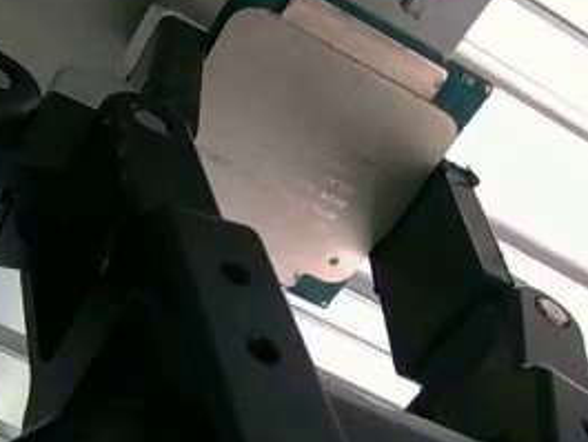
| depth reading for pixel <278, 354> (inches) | 3.1 |
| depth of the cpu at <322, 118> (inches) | 5.5 |
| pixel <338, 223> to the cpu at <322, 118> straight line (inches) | 0.8 |
